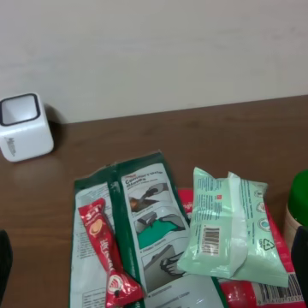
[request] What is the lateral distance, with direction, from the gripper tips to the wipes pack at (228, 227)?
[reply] right by 3 inches
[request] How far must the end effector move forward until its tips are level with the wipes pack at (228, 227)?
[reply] 5 inches
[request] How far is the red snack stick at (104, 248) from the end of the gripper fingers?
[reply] 8 inches
